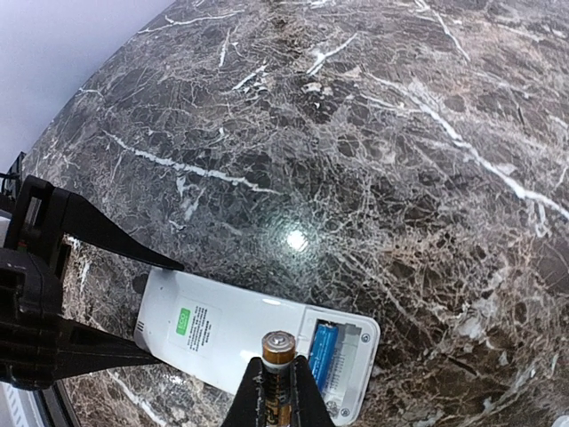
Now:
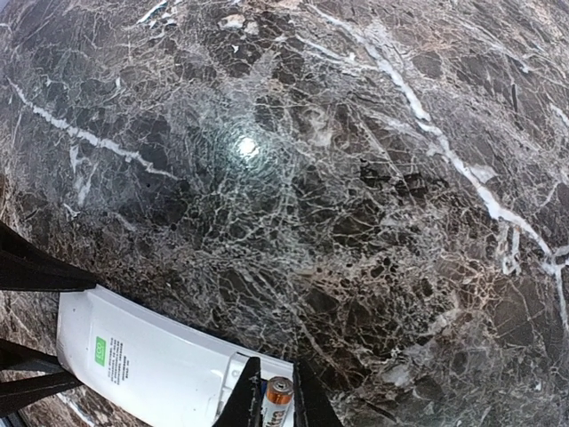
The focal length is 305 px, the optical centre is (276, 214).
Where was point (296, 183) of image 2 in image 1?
[373, 189]
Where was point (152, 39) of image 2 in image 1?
[248, 100]
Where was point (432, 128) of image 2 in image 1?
[464, 144]
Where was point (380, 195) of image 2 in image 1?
[434, 191]
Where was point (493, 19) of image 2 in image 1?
[498, 65]
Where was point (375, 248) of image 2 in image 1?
[437, 227]
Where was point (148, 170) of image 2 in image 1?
[253, 189]
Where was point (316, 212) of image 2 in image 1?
[391, 206]
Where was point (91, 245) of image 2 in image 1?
[195, 250]
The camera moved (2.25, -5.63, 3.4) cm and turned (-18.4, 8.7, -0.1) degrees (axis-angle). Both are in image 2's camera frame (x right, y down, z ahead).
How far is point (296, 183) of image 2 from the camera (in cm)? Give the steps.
Match in image 1: (373, 189)
Lens distortion: small
Without the rotation = (373, 189) rotated by (18.4, -8.7, 0.1) degrees = (329, 87)
Disparity in y = 87 − 183 = -96 px
Pixels from centre = 87 − 214 = -127 px
Depth = (focal length × move down − pixels from centre × move ahead) ÷ disparity = (305 × (-5.63) − (-127) × 3.4) ÷ (-96) = (-1717.15 − (-431.8)) ÷ (-96) = -1285.35 ÷ (-96) = 13.4 cm
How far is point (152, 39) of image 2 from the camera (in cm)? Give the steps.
Match in image 1: (248, 100)
Lens distortion: too large to triangulate
Depth ≈ 16.6 cm
